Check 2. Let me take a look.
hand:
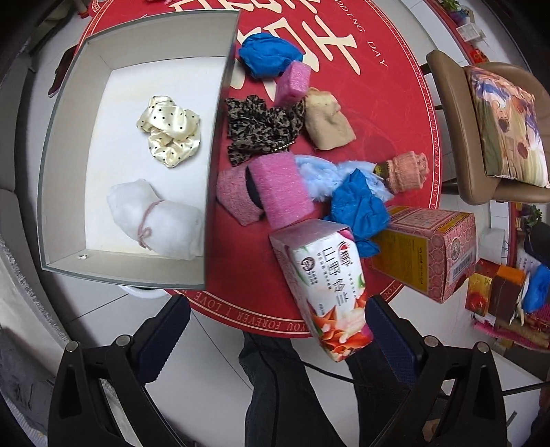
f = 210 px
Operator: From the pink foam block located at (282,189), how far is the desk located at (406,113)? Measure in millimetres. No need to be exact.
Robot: 304
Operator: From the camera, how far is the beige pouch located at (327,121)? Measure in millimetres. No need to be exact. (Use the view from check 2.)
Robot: 218
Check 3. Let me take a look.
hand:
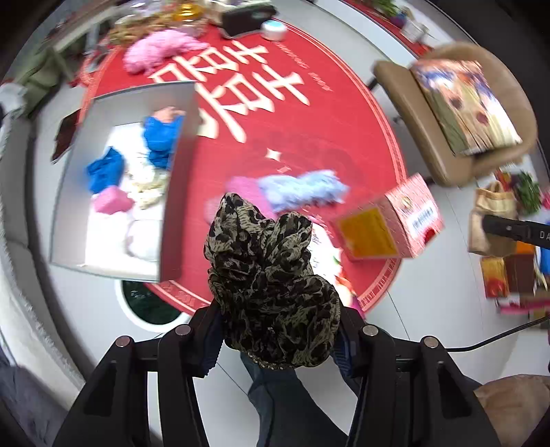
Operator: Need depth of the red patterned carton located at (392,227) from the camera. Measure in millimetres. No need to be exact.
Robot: 212
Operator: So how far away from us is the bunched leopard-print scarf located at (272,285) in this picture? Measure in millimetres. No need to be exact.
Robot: 90
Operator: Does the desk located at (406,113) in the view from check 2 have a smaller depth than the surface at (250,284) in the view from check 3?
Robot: No.
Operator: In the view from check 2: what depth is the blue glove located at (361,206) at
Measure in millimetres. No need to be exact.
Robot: 221
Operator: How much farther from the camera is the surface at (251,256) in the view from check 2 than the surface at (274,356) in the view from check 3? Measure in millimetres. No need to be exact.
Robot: 180
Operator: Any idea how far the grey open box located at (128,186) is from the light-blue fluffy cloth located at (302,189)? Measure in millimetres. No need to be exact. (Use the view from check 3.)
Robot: 294
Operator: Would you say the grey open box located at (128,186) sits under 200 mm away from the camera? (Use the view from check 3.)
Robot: No.
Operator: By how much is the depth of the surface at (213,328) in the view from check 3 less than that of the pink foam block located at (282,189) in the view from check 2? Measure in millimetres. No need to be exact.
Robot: 112
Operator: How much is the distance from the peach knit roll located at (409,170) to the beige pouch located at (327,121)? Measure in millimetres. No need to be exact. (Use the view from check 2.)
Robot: 129
